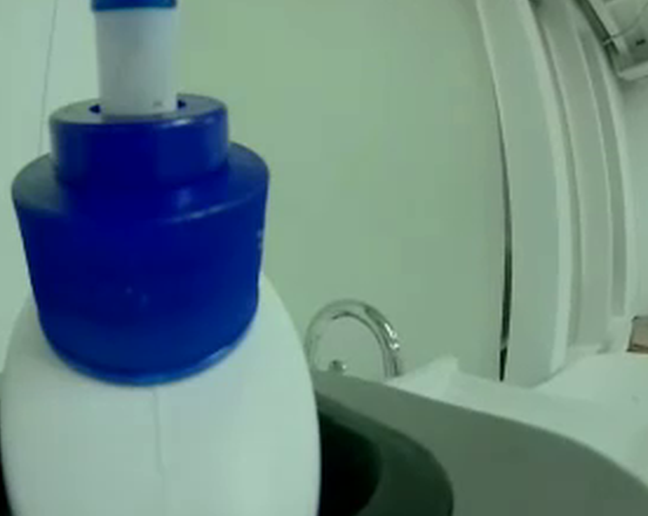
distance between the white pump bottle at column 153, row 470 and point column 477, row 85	1.7 meters
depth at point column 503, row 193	1.6 meters
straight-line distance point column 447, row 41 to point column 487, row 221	0.7 meters
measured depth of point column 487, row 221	1.4 meters
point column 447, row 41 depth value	1.3 meters
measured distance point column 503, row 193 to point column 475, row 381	0.9 meters
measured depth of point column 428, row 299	1.2 meters
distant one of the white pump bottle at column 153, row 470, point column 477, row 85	point column 477, row 85
